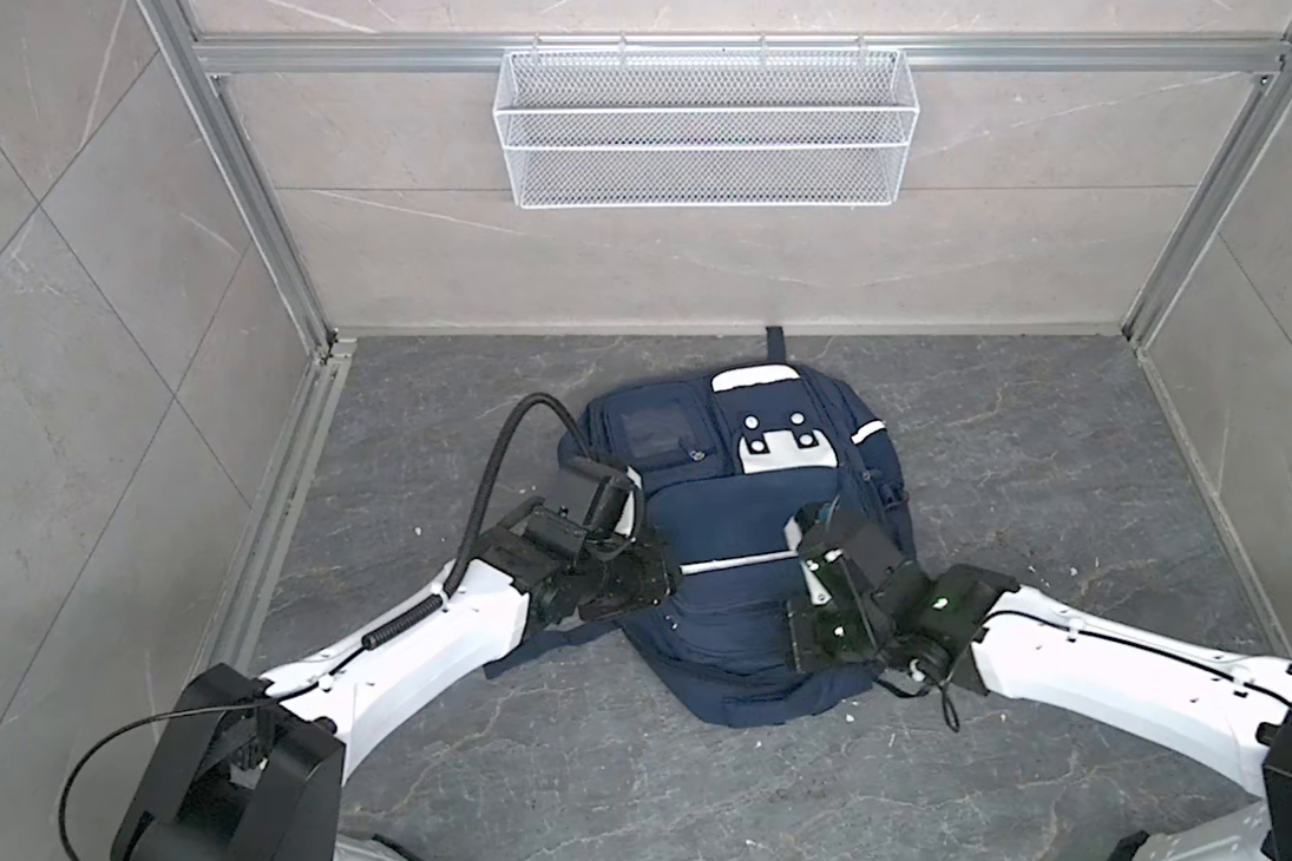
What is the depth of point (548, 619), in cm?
63.1
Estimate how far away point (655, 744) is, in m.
0.868
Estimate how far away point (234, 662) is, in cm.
94.9
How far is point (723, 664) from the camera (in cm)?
85.4
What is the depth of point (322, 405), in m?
1.183
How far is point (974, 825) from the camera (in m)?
0.822
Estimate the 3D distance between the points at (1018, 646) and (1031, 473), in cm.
57.4
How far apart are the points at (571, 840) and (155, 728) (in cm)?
46.5
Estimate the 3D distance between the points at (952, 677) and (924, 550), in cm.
38.1
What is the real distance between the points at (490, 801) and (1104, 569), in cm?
72.2
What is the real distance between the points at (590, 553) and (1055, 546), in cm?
59.6
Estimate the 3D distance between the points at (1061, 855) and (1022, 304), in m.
0.735
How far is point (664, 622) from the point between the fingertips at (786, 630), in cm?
12.2
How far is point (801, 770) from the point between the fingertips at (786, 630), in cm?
13.8
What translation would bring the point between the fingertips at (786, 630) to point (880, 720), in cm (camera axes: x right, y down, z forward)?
9.9, 9.8, 2.3
